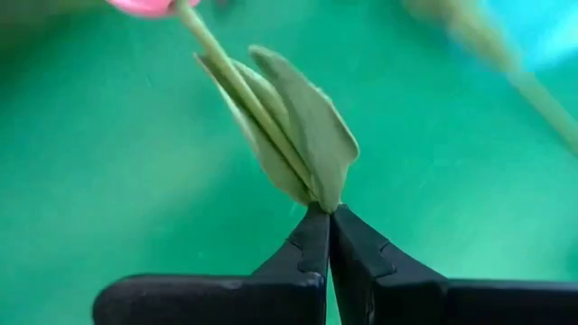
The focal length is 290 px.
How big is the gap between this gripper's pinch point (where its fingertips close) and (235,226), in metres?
0.08

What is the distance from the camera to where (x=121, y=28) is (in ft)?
0.58

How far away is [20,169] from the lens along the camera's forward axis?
0.16 meters

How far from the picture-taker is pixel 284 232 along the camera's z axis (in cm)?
18.3

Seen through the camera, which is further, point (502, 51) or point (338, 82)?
point (502, 51)

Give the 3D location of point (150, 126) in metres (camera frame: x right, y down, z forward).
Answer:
(-0.084, -0.023, 0.174)

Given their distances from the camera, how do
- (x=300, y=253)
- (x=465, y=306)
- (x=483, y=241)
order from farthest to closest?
(x=483, y=241) → (x=300, y=253) → (x=465, y=306)

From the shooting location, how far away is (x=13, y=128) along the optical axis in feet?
0.52

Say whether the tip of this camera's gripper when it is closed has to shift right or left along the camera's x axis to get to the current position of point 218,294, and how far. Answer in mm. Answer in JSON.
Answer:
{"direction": "left", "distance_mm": 19}

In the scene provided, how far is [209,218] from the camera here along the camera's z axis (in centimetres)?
17.5

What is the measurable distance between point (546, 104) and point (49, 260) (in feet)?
1.20

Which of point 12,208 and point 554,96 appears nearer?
point 12,208

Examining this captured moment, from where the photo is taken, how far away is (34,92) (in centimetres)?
16.3

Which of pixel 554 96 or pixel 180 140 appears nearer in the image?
pixel 180 140

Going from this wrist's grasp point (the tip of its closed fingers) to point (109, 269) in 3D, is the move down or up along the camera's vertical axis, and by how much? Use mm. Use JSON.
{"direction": "down", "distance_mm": 39}

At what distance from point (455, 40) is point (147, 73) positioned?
0.736 feet

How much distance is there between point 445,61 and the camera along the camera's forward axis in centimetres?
22.1

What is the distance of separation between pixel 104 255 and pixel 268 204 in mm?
96

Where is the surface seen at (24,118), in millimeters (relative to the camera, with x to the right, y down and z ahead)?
(-148, -26, 161)

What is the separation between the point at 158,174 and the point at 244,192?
0.169 ft

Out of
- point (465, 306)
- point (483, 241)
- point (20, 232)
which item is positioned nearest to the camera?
point (465, 306)

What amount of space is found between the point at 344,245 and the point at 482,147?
0.657 feet

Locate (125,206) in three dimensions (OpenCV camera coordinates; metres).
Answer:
(-0.095, 0.023, 0.167)

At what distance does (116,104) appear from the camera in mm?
171

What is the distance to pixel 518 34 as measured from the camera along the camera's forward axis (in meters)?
0.24

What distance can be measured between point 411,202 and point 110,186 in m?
0.19

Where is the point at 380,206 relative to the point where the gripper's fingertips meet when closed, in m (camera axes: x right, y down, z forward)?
(0.050, 0.009, 0.089)
